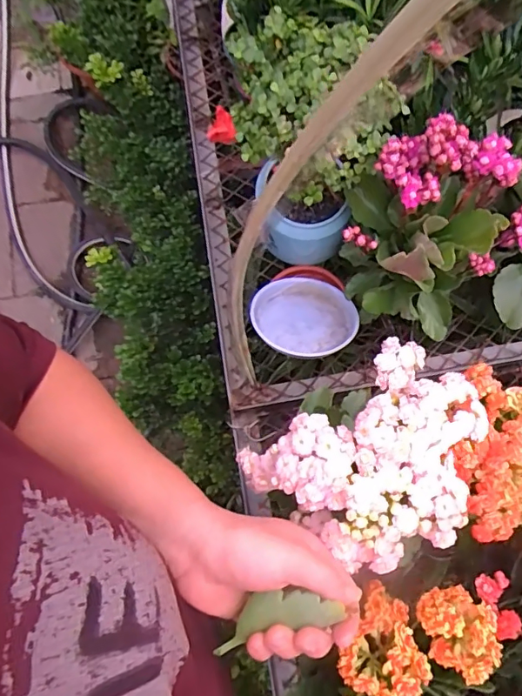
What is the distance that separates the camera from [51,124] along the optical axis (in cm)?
177.4

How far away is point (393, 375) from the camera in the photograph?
39.9cm

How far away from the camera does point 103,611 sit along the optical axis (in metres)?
0.259

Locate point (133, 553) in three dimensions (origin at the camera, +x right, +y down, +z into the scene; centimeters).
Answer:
(-6.8, 11.5, 29.1)

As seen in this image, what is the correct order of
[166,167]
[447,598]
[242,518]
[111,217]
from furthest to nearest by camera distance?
[111,217] → [166,167] → [447,598] → [242,518]

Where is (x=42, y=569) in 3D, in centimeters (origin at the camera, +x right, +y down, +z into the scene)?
(-9.8, 10.3, 24.7)

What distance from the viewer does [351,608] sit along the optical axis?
32.9 centimetres

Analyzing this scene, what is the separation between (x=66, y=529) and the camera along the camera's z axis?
0.269 metres

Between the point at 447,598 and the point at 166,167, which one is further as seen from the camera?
the point at 166,167

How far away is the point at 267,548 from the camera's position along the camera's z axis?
0.320m

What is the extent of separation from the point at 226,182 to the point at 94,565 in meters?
0.607

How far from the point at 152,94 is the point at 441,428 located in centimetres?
101.8

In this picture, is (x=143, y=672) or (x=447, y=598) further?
(x=447, y=598)

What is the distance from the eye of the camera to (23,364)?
39.8 cm

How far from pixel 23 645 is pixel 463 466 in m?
0.326

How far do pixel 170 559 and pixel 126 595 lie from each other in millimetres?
65

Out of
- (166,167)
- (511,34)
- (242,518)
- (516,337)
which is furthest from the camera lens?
(166,167)

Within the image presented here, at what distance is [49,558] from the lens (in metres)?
0.252

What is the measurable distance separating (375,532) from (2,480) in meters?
0.242

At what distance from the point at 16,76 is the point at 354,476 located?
1.811 m

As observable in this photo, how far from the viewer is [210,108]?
0.808m

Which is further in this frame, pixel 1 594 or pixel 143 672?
pixel 143 672

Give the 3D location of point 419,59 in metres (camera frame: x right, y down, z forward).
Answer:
(0.188, -0.336, 0.559)
